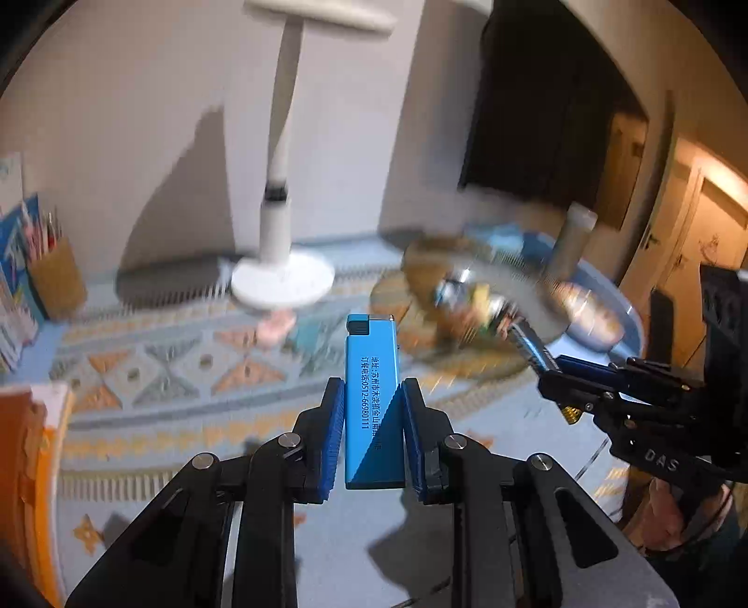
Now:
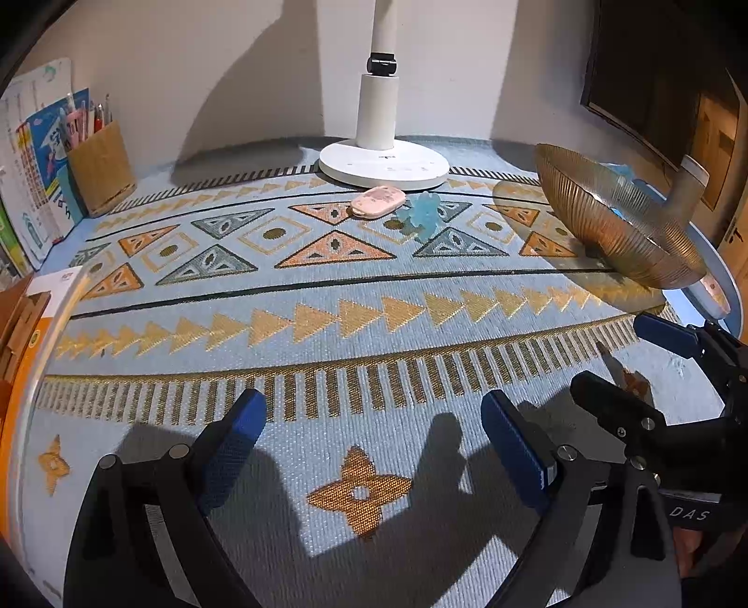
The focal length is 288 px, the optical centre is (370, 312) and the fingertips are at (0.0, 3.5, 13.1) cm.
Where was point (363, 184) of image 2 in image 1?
[266, 307]
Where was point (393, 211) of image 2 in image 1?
[286, 336]
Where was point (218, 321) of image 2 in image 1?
[182, 432]
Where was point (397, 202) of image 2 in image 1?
[289, 325]
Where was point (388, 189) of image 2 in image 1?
[283, 313]
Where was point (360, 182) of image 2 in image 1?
[263, 305]
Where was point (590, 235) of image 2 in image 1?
[444, 323]
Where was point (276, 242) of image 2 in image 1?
[208, 368]
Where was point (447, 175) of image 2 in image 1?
[331, 286]
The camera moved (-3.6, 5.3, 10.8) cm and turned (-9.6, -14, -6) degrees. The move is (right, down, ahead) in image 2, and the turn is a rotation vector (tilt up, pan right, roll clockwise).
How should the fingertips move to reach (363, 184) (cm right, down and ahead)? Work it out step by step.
Same point in image 1: (266, 307)
Lens distortion: too large to triangulate
Estimated depth: about 26.8 cm
Right of the camera: about -0.7 cm
Down from the camera: about -12.8 cm
From the fingertips = (right, down, depth) - fingertips = (-0.7, -12.8, 26.8) - (0.0, 3.5, 13.1) = (-0.7, -16.3, 13.7) cm
Between the fingers? no
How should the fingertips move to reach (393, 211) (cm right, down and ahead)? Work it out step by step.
Same point in image 1: (286, 336)
Lens distortion: small
Without the rotation = (286, 336) rotated by (9.6, 14, 6) degrees = (359, 283)
Parallax in y = 283 - 211 = 72 px
Pixels from centre = 283 - 312 = -29 px
Depth = (focal length * move down - pixels from centre * move ahead) / parallax = (288 * 5.3 - (-29) * 10.8) / 72 = (1526.4 - (-313.2)) / 72 = 1839.6 / 72 = 25.5 cm
Right of the camera: about 2.1 cm
Down from the camera: about -9.3 cm
From the fingertips = (right, down, depth) - fingertips = (2.1, -9.3, 25.5) - (0.0, 3.5, 13.1) = (2.1, -12.8, 12.4) cm
Between the fingers? no
